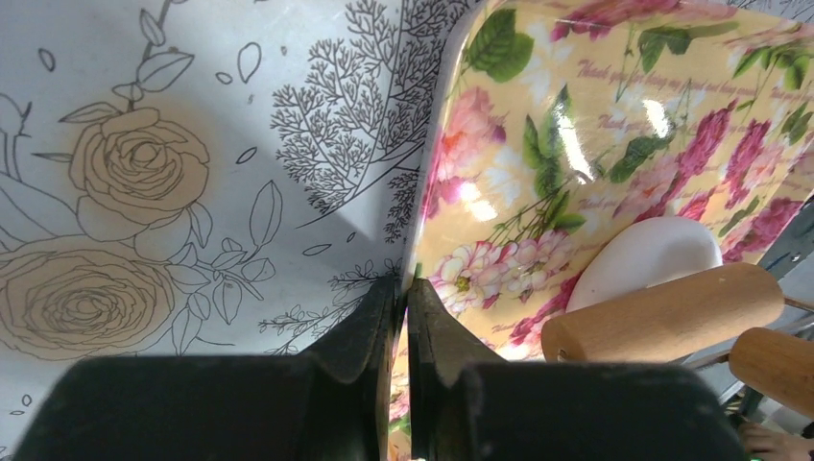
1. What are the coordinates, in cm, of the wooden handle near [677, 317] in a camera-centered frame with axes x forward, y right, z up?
(16.3, 10.7, -3.3)
